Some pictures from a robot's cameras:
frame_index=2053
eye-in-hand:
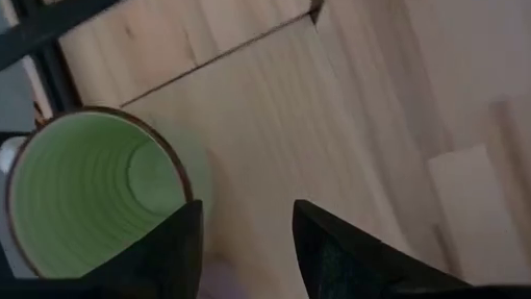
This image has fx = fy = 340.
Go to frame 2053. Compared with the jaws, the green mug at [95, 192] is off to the left.
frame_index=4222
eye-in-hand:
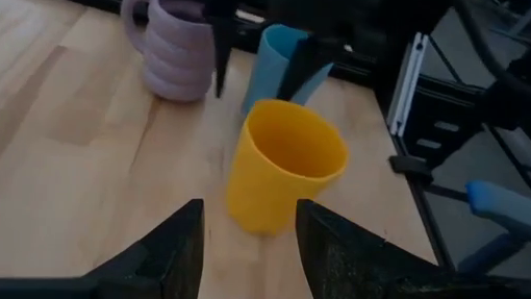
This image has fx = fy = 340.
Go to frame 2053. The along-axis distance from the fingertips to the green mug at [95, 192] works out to three inches.
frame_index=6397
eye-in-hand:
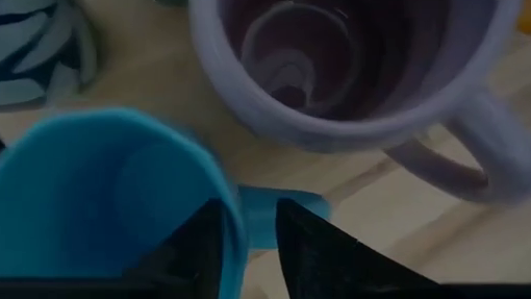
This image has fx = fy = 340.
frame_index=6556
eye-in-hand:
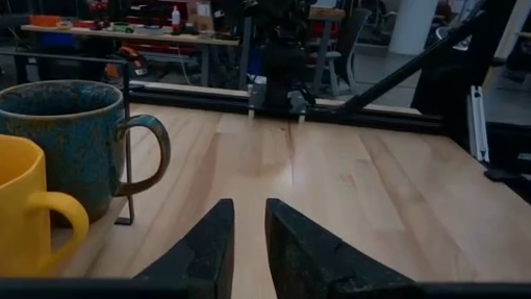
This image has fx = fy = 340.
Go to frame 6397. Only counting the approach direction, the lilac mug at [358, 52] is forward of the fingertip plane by four inches.
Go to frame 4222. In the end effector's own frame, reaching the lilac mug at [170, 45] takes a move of three inches to the left, two inches up and eleven inches forward.
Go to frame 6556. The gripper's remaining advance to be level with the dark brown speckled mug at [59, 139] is five inches.
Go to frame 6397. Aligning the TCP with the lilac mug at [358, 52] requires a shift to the right.
